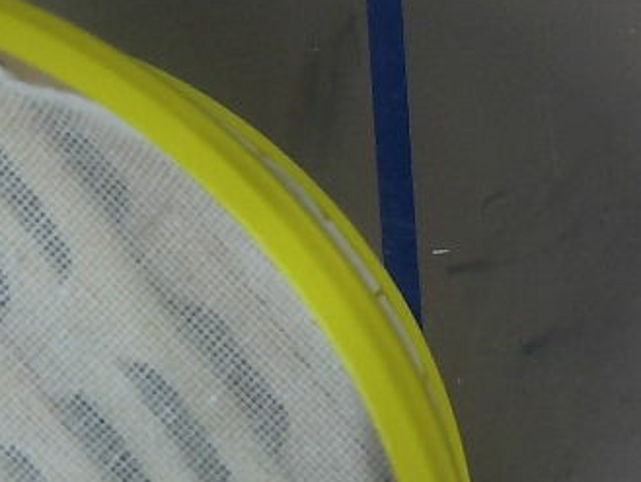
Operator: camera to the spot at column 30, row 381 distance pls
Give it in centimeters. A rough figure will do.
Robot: About 17 centimeters
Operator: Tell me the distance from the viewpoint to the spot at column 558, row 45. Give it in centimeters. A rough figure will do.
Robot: About 26 centimeters
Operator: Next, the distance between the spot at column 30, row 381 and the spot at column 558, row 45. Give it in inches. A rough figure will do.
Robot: About 7 inches
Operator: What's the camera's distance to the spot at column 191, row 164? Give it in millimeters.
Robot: About 125 millimeters
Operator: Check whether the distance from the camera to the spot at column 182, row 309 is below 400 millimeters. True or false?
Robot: True
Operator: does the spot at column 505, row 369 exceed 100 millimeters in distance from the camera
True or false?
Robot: True
